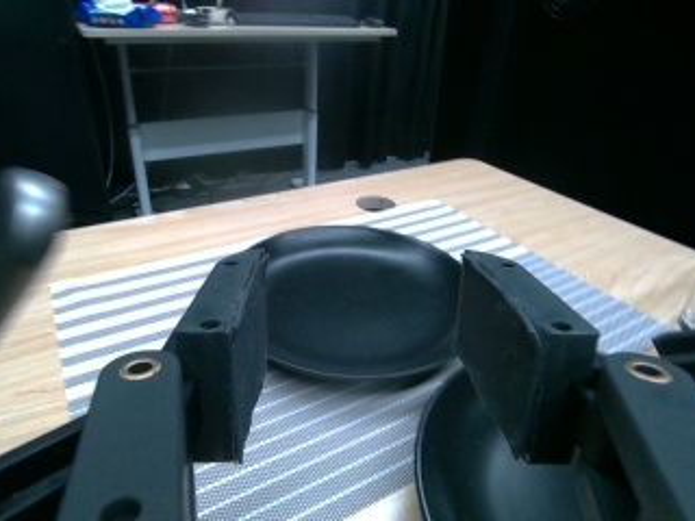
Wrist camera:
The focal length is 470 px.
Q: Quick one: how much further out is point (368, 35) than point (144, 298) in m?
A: 1.16
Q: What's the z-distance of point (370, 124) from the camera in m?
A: 2.44
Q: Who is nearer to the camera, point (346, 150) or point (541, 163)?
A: point (541, 163)
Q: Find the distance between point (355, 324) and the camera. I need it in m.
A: 0.37
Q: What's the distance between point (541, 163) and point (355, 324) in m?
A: 1.39
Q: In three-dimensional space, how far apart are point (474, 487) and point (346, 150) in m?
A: 2.35
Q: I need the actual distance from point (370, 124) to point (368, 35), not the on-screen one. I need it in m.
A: 0.89
